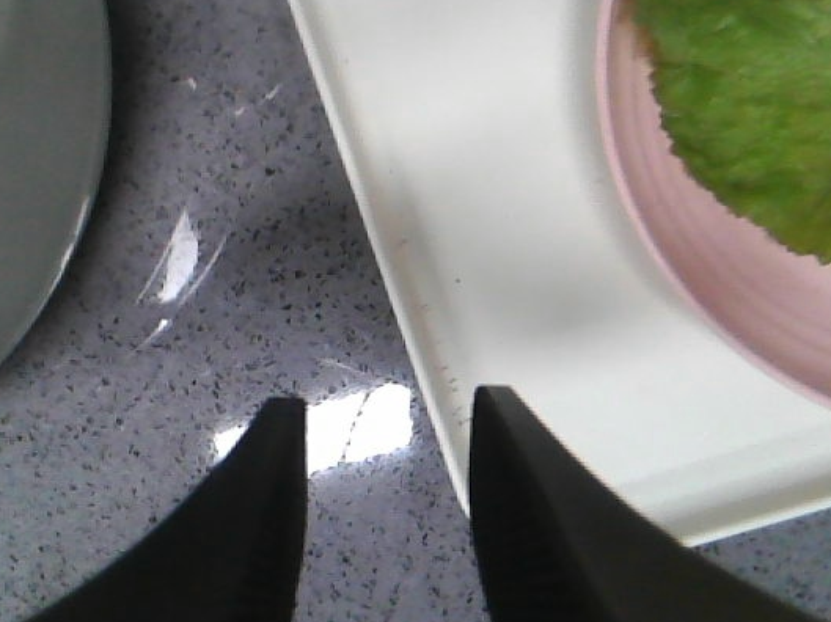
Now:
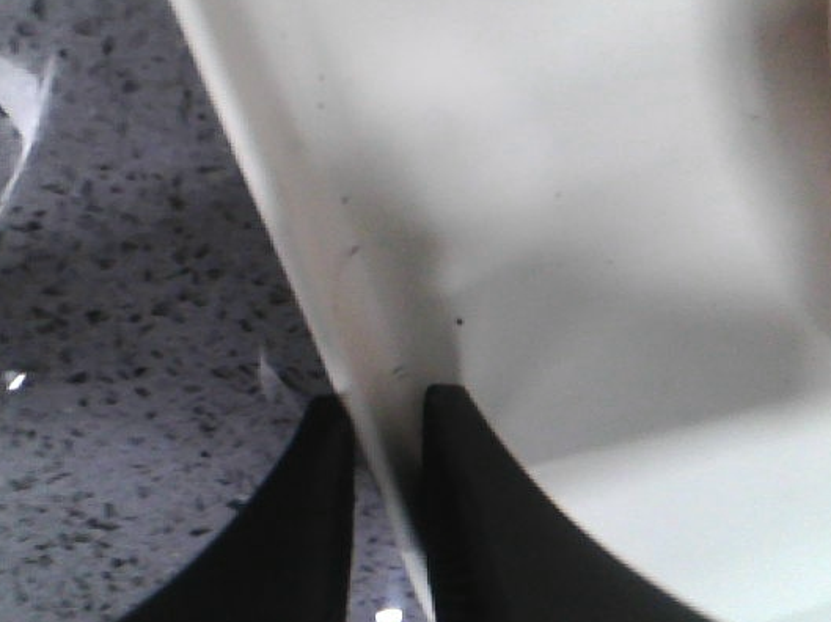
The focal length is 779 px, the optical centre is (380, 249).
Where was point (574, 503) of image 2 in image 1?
[549, 394]
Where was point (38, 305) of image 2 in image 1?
[272, 267]
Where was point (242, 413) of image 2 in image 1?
[369, 331]
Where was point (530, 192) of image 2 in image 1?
[518, 215]
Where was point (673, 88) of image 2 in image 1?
[587, 165]
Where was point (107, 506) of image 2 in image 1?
[293, 382]
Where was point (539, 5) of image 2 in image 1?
[519, 126]
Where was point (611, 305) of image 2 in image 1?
[564, 276]
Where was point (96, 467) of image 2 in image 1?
[290, 359]
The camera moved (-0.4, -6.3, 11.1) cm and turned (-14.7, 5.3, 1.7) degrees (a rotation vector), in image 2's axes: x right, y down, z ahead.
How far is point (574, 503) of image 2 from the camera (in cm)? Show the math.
In image 1: (549, 394)
Lens distortion: small
With the camera's turn undone = (549, 394) rotated by (14.7, -5.3, -1.7) degrees = (474, 188)
Disparity in y = 188 - 503 = -315 px
Pixels from centre = 188 - 249 = -61 px
Depth = (focal length * move down - pixels from centre * move ahead) / disparity = (779 * (-6.3) - (-61) * 11.1) / (-315) = (-4907.7 - (-677.1)) / (-315) = -4230.6 / (-315) = 13.4 cm
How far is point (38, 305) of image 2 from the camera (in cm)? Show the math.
In image 1: (272, 267)
Lens distortion: small
With the camera's turn undone = (272, 267) rotated by (14.7, -5.3, -1.7) degrees = (191, 67)
Disparity in y = 67 - 305 = -238 px
Pixels from centre = 67 - 249 = -182 px
Depth = (focal length * move down - pixels from centre * move ahead) / disparity = (779 * (-6.3) - (-182) * 11.1) / (-238) = (-4907.7 - (-2020.2)) / (-238) = -2887.5 / (-238) = 12.1 cm
